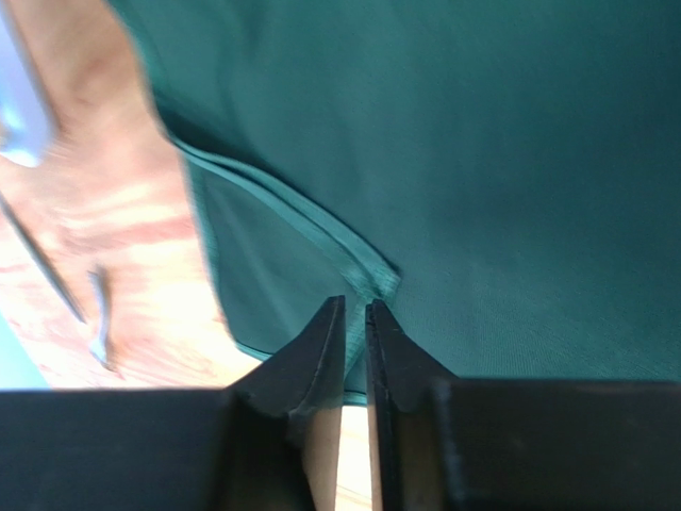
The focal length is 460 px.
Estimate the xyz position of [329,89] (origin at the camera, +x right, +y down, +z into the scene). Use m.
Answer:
(-0.004, -0.063, 0.173)

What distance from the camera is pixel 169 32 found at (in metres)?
0.208

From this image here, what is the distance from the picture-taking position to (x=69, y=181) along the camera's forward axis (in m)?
0.348

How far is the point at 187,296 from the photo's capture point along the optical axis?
1.044 ft

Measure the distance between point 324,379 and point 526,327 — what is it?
0.362ft

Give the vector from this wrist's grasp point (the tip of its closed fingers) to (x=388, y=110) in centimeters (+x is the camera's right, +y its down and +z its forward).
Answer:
(1.3, -6.8, 1.2)

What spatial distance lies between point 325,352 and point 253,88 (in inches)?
5.47

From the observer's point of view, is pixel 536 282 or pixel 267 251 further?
pixel 267 251

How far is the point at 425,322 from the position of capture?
19.5 centimetres

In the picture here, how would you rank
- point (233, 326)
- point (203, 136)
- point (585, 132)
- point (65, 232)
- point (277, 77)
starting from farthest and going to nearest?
point (65, 232) → point (233, 326) → point (203, 136) → point (277, 77) → point (585, 132)

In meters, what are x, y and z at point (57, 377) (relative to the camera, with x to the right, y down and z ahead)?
(-0.419, 0.181, 0.691)

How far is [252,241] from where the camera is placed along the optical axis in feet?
0.776

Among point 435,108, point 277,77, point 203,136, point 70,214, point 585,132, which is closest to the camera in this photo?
point 585,132

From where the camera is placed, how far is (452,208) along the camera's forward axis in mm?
163

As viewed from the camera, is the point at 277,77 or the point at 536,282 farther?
the point at 277,77

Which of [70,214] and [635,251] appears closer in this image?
[635,251]

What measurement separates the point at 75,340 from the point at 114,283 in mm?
204

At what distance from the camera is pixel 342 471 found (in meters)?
0.304

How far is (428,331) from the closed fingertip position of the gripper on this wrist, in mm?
60

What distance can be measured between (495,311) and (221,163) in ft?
0.464

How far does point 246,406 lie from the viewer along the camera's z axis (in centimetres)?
4.0

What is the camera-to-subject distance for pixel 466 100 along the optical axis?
14.3cm

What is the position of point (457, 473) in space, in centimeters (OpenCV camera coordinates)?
(0.8, 1.5, 3.0)

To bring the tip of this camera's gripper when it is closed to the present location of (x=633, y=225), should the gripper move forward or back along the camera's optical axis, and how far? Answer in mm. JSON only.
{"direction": "back", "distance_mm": 20}

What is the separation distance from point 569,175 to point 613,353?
0.064 meters

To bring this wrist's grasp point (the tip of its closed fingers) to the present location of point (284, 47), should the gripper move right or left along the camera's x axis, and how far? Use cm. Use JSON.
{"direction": "left", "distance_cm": 2.6}

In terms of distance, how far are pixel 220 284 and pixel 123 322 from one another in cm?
19.4
